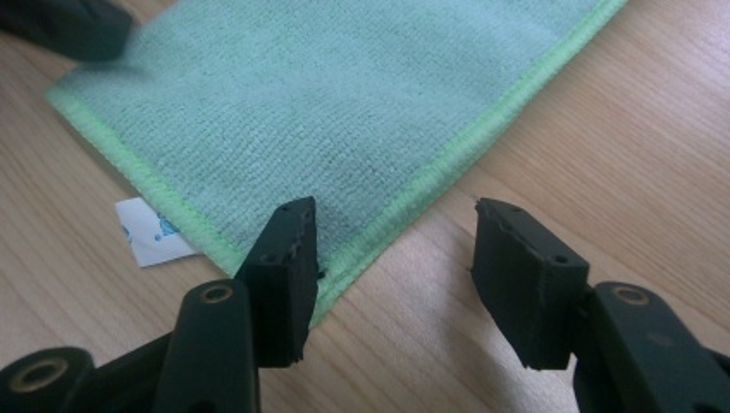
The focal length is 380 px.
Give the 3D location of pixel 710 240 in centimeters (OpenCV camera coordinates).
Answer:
(10.5, 1.0, 11.3)

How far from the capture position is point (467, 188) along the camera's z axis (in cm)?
11.5

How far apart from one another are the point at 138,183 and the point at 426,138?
0.082 m

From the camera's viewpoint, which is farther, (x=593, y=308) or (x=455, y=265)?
(x=455, y=265)

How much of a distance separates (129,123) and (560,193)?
5.29 inches

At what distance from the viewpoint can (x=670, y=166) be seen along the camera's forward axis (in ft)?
0.401

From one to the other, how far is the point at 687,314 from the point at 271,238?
11.6 cm

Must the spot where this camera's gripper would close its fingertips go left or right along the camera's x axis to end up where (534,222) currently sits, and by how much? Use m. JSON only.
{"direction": "right", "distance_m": 0.028}

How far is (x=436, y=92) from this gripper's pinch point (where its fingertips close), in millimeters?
44

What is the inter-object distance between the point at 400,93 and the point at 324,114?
0.079ft

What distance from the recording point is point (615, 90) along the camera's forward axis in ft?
0.442

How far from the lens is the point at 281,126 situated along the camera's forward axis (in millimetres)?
109

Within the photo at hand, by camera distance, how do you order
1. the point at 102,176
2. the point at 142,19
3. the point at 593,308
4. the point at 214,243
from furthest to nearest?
the point at 142,19 → the point at 102,176 → the point at 214,243 → the point at 593,308

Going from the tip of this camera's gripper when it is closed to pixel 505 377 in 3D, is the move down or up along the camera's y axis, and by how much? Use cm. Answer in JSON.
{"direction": "down", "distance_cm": 3.9}

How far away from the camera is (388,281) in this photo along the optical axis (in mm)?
108

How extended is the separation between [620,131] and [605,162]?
15 millimetres

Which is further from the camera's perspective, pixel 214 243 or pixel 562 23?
pixel 562 23

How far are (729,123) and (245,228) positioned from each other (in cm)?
16.3

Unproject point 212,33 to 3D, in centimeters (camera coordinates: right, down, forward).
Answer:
(-5.3, -6.1, 13.1)

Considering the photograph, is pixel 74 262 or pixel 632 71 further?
pixel 632 71

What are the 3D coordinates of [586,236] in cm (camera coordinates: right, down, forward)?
(6.7, 0.9, 11.3)

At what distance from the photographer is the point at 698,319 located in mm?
104

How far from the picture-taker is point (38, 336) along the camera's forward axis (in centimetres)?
10.4

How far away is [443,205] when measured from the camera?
0.364 ft

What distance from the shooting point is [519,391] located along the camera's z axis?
0.097 meters

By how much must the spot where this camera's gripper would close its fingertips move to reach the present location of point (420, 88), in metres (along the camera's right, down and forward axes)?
(0.009, -0.043, 0.003)

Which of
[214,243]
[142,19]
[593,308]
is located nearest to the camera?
[593,308]
